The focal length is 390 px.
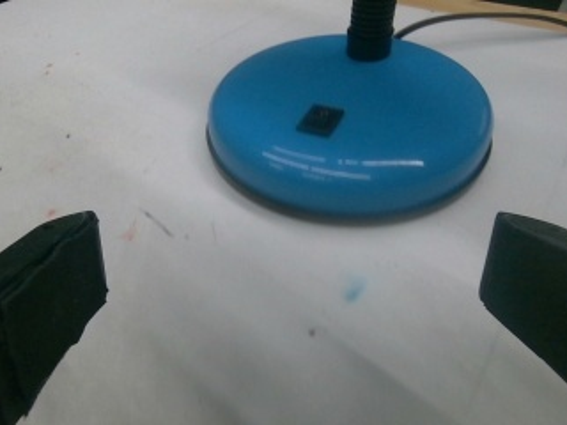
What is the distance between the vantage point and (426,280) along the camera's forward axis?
144mm

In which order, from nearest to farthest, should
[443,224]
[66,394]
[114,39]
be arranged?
[66,394], [443,224], [114,39]

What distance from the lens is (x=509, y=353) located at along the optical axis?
12.5 cm

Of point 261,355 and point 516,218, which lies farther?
point 261,355

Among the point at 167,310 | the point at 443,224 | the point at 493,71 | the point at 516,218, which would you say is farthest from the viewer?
the point at 493,71

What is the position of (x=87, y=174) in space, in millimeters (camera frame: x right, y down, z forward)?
(-100, -19, 191)

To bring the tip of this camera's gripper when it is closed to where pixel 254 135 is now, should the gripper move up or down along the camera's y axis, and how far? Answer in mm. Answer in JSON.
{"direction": "up", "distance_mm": 41}

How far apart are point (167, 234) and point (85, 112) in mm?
124

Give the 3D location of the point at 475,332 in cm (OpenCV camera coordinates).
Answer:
(6.3, 3.9, 13.0)

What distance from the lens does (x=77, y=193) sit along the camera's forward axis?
0.593 feet

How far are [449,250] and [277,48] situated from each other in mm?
148

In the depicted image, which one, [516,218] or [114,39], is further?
[114,39]

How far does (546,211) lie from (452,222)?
40 mm

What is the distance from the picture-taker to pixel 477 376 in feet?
0.395

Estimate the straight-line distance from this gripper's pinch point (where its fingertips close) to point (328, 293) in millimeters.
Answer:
39

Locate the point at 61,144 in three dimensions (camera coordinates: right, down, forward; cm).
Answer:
(-12.6, -3.9, 20.9)

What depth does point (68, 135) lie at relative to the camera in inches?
8.48

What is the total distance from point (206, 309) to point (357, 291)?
0.055 meters

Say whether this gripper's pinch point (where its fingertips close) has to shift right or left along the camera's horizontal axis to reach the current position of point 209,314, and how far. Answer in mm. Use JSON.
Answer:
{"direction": "left", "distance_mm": 28}

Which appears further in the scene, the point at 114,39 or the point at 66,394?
the point at 114,39

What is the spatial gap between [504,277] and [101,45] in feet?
1.071

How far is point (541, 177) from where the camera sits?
18.0cm

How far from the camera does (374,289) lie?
142 millimetres

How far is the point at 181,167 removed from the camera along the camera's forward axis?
0.633 feet

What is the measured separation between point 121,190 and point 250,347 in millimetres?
103

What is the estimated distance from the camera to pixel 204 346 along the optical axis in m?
0.128

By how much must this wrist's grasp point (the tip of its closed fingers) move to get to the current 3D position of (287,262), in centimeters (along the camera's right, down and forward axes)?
(0.0, 1.3, 3.8)
